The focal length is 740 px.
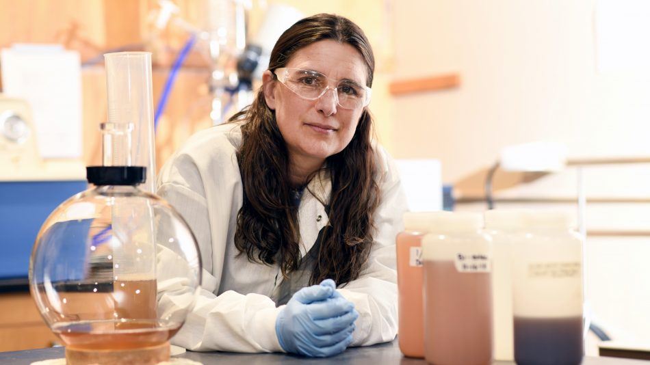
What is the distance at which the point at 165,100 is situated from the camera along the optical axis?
10.4 feet

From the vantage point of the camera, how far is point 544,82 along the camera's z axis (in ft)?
10.9

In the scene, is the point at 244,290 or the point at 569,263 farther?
the point at 244,290

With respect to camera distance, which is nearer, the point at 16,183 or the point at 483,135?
the point at 16,183

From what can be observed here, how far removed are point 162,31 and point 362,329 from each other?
238 cm

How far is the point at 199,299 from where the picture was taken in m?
1.25

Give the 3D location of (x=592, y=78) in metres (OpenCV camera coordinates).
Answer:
(1.15, -0.44, 3.16)

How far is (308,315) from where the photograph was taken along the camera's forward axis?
104cm

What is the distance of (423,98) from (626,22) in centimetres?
109

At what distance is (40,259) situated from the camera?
0.90 meters

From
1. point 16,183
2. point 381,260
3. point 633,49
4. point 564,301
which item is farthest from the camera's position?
point 633,49

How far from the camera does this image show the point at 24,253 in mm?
2258

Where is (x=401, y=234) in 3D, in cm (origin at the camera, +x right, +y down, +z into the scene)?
(11, 7, 101)

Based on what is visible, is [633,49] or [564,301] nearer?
[564,301]

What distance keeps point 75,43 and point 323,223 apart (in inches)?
76.2

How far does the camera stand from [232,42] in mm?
3119

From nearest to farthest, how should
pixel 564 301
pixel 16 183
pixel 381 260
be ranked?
pixel 564 301
pixel 381 260
pixel 16 183

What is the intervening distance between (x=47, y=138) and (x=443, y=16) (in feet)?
6.66

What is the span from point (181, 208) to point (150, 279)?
16.9 inches

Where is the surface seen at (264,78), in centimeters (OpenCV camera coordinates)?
(-13, -23, 162)

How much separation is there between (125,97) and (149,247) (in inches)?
11.8

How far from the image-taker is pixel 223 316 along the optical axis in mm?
1163

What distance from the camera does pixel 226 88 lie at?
3115mm
